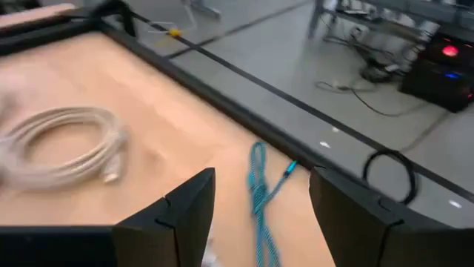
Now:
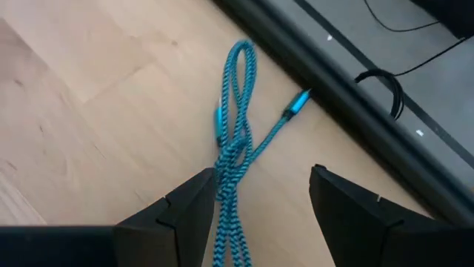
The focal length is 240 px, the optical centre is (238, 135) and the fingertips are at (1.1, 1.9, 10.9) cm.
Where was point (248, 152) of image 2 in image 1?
[267, 194]
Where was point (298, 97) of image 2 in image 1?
[290, 164]
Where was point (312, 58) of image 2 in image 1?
[295, 146]
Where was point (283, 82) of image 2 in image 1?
[282, 159]
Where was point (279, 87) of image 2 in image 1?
[281, 161]
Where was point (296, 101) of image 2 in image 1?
[289, 166]
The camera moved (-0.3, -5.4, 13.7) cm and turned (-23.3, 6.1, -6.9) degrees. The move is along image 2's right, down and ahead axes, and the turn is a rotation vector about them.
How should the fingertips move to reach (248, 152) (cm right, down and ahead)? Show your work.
Same point in image 1: (267, 194)
Lens distortion: small
Corrected for the turn = (267, 194) rotated by (23.3, -6.1, 6.9) degrees = (239, 96)
Shift in y = 96 − 152 = -56 px
Pixels from centre = 96 − 135 = -39 px
Depth = (focal length × move down − pixels from centre × move ahead) ÷ shift = (240 × (-5.4) − (-39) × 13.7) ÷ (-56) = (-1296 − (-534.3)) ÷ (-56) = -761.7 ÷ (-56) = 13.6 cm
Right of the camera = (x − centre x) × depth ÷ focal length = (248 − 238) × 13.6 ÷ 240 = 0.6 cm
Down from the camera = (y − centre y) × depth ÷ focal length = (152 − 135) × 13.6 ÷ 240 = 1.0 cm
Offset = (right, down, depth) − fingertips = (0.6, 1.0, 13.6) − (1.1, 1.9, 10.9) = (-0.5, -0.9, 2.7) cm
Between the fingers? no
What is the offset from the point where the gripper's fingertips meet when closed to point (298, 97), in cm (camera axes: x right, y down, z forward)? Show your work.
Same point in image 1: (290, 164)
Lens distortion: small
Corrected for the turn = (290, 164) rotated by (23.3, -6.1, 6.9) degrees = (267, 70)
Shift in x = 267 − 298 = -31 px
Pixels from centre = 267 − 238 = 29 px
Depth = (focal length × move right − pixels from centre × move ahead) ÷ shift = (240 × (-0.3) − 29 × 13.7) ÷ (-31) = (-72 − 397.3) ÷ (-31) = -469.3 ÷ (-31) = 15.1 cm
Right of the camera = (x − centre x) × depth ÷ focal length = (298 − 238) × 15.1 ÷ 240 = 3.8 cm
Down from the camera = (y − centre y) × depth ÷ focal length = (97 − 135) × 15.1 ÷ 240 = -2.4 cm
Offset = (right, down, depth) − fingertips = (3.8, -2.4, 15.1) − (1.1, 1.9, 10.9) = (2.7, -4.3, 4.2) cm
Between the fingers? no
